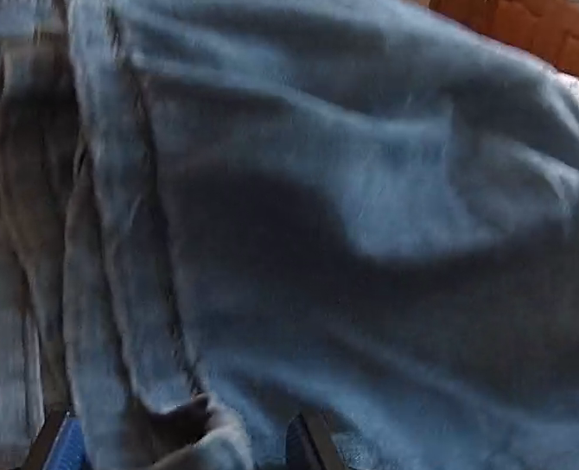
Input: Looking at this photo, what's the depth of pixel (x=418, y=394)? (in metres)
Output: 0.141 metres
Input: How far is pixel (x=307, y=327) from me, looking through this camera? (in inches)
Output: 5.4 inches
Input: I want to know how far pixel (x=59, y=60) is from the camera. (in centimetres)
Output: 14.5 centimetres
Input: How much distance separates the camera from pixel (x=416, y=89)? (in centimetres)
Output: 18.1 centimetres
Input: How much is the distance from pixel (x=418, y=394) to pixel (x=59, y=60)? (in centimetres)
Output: 14.4 centimetres
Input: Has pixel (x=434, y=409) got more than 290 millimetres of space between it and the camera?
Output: no
